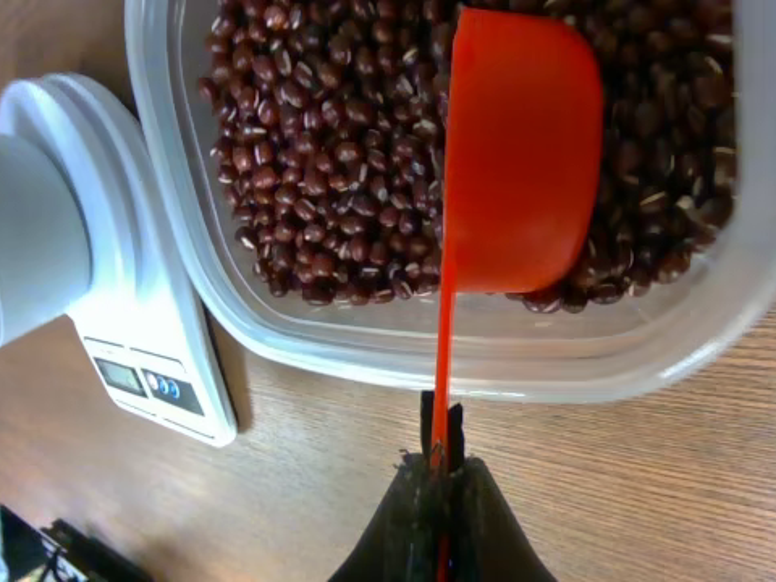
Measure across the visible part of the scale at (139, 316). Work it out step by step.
Actual span ≈ 22.1 cm
Edge pixels: (47, 76), (185, 434)
Span in the image = √((185 - 47)² + (434 - 76)²) = 384 px
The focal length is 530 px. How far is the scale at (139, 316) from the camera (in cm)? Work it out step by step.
Depth = focal length · actual span / span in the image = 530 · 22.1 / 384 = 30.5 cm
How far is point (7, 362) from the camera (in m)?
0.61
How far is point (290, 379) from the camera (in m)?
0.28
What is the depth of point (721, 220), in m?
0.10
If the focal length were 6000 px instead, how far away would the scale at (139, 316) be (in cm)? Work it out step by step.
Depth = focal length · actual span / span in the image = 6000 · 22.1 / 384 = 345.3 cm
